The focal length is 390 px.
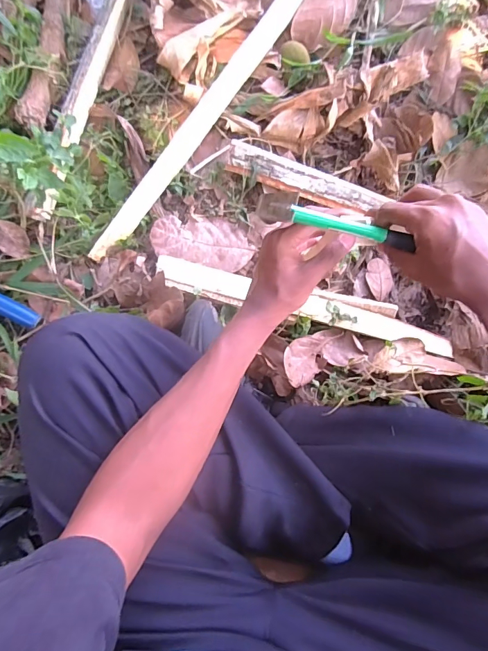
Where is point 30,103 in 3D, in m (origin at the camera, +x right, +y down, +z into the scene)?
(-0.298, -0.311, 0.543)

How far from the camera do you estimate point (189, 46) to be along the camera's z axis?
54.7 centimetres

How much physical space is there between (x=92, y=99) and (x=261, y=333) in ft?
1.50

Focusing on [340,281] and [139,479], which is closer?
[139,479]

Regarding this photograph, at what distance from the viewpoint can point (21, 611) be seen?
233 millimetres

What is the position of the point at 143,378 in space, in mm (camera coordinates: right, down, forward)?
(-102, 54, 394)

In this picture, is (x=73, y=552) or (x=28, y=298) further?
(x=28, y=298)

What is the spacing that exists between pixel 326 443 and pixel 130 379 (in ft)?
0.83

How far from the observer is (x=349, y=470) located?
47.2 centimetres

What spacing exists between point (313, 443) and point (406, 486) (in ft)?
0.37

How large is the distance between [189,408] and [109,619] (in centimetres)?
16.0

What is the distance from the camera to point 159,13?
0.53 m

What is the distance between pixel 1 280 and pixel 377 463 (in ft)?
1.80

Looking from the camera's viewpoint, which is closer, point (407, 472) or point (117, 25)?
point (407, 472)

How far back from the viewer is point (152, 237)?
0.57 metres

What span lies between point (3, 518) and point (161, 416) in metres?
0.25

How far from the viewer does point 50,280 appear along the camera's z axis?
55.6 centimetres

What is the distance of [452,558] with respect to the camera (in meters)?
0.40

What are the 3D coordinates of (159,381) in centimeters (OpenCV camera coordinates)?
(-8.9, 5.8, 40.4)

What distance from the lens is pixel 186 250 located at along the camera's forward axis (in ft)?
1.90

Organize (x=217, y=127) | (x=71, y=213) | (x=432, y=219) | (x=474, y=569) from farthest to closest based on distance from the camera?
1. (x=217, y=127)
2. (x=71, y=213)
3. (x=474, y=569)
4. (x=432, y=219)

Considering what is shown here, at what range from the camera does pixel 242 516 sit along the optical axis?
43.3cm

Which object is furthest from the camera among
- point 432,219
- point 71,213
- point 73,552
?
point 71,213
